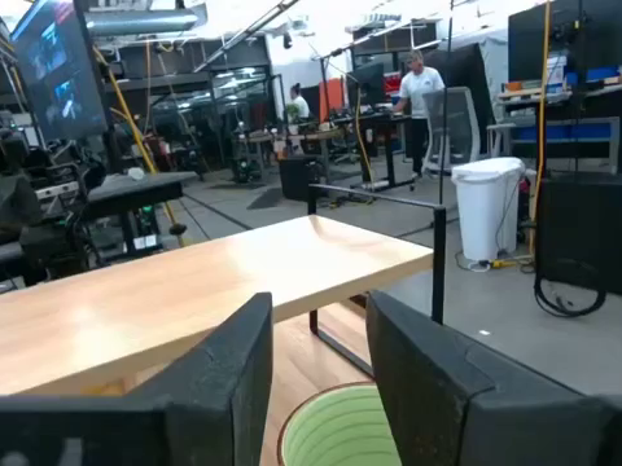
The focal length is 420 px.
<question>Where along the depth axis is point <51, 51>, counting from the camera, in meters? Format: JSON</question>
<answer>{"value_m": 1.088}</answer>
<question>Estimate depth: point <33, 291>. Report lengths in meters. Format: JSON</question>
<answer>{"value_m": 0.347}</answer>
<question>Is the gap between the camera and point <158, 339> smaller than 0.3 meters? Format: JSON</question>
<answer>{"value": true}</answer>
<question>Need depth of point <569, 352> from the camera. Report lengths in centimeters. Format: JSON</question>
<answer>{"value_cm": 168.2}</answer>
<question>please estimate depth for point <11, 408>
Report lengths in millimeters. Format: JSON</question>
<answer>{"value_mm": 32}</answer>
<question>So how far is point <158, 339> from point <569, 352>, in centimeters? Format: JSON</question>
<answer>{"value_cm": 185.5}</answer>
